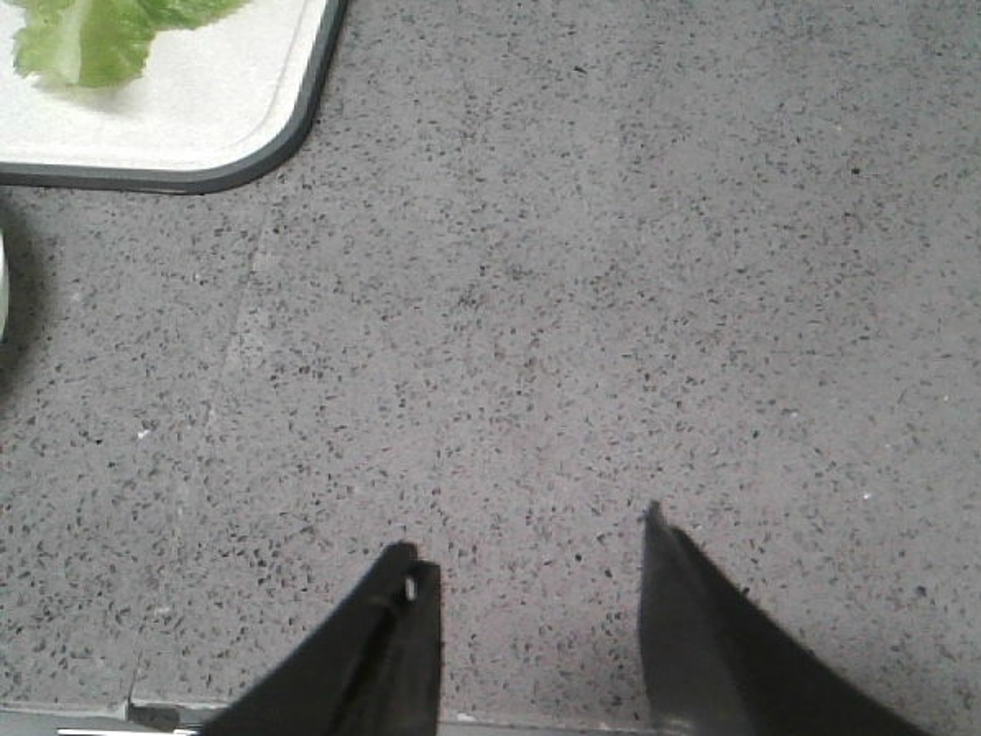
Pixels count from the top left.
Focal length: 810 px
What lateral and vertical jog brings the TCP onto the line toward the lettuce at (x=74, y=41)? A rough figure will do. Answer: Left by 188 millimetres / up by 82 millimetres.
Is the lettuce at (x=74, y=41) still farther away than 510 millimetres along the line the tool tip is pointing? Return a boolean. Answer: False
